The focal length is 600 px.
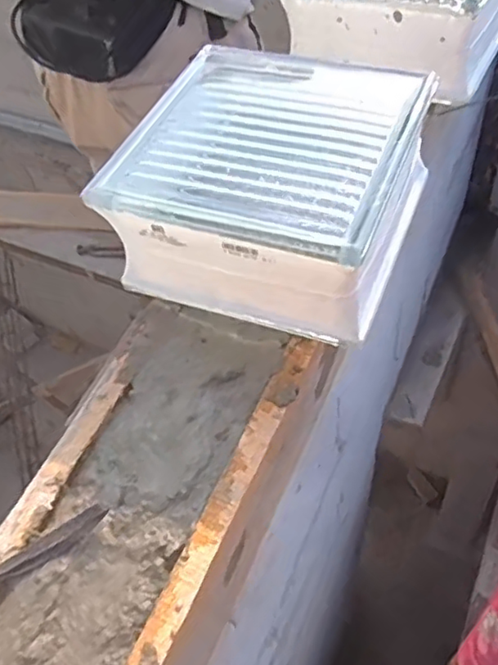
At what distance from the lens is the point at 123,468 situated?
0.390 m

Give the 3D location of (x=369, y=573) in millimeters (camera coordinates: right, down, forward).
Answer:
(523, 1045, 2567)

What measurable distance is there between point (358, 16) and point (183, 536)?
18.18 inches

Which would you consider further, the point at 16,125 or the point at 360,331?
the point at 16,125

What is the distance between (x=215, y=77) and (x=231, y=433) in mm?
267

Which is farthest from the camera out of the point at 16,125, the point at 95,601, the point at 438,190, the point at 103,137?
the point at 16,125

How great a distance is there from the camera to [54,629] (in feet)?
1.127

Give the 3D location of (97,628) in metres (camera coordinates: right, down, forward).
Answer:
(-0.083, 0.163, 0.335)

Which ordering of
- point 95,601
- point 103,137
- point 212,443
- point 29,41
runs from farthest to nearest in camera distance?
1. point 103,137
2. point 29,41
3. point 212,443
4. point 95,601

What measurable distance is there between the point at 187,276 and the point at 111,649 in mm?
234

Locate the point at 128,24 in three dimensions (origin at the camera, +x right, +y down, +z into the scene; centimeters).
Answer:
(-15.2, -39.2, 78.5)

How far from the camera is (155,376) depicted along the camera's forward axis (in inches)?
16.61

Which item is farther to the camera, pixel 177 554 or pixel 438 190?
pixel 438 190

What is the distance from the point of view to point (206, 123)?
43.8 cm

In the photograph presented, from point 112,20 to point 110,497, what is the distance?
0.639 m

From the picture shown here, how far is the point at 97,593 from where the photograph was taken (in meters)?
0.350

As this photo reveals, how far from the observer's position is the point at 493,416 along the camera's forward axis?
2507 mm

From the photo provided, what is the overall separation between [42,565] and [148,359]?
146 mm

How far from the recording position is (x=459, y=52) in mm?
512

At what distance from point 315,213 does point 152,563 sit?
227mm

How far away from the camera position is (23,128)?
8.448ft

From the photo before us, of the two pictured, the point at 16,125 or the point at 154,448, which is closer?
the point at 154,448

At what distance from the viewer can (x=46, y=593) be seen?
1.154 ft
